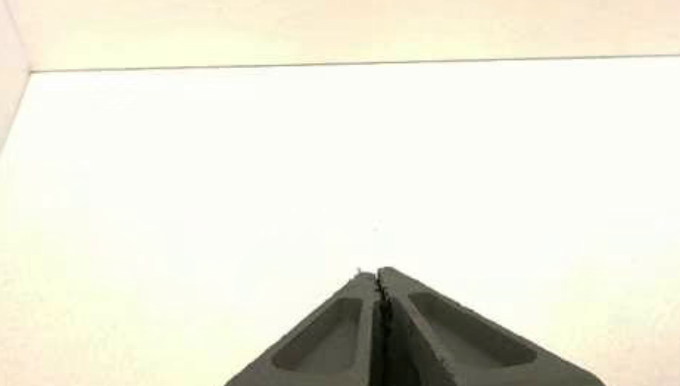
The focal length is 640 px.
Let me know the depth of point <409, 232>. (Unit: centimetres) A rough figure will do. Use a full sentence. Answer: The camera is separated from point <409, 232> by 42 cm.
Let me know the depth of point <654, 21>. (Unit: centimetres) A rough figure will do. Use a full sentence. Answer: The camera is separated from point <654, 21> by 52 cm.
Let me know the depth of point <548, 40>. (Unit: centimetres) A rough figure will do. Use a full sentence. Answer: The camera is separated from point <548, 40> by 53 cm.
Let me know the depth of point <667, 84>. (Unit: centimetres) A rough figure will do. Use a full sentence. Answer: The camera is separated from point <667, 84> by 52 cm.
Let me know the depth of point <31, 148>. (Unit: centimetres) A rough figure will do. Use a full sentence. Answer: The camera is separated from point <31, 148> by 47 cm.
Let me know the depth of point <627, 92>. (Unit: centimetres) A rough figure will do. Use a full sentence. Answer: The camera is separated from point <627, 92> by 51 cm.
